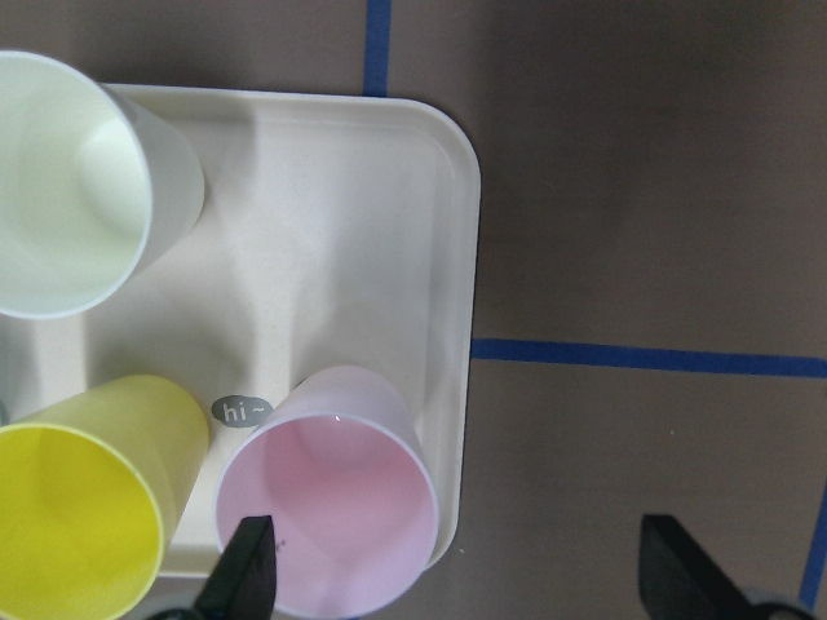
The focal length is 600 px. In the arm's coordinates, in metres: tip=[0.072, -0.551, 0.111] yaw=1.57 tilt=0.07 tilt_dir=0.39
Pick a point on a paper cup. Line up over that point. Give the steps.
Paper cup: at (334, 468)
Where the gripper would land: (437, 389)
Offset right in the image ≈ -0.051 m
Offset up in the image ≈ -0.039 m
Image right, in the arm's axes = (cos(yaw), sin(yaw)) = (cos(1.57), sin(1.57)) = (0.001, 1.000)
Image up, in the arm's axes = (-sin(yaw), cos(yaw)) = (-1.000, 0.001)
Move = offset right * image right + offset up * image up = -0.051 * (0.001, 1.000) + (-0.039) * (-1.000, 0.001) = (0.039, -0.051) m
Target = tip + move = (0.072, -0.551) + (0.039, -0.051) = (0.111, -0.602) m
Length of the move = sqrt(0.039^2 + (-0.051)^2) = 0.064 m
Lined up before moving (within 0.02 m)? 0.064 >= 0.02, so no
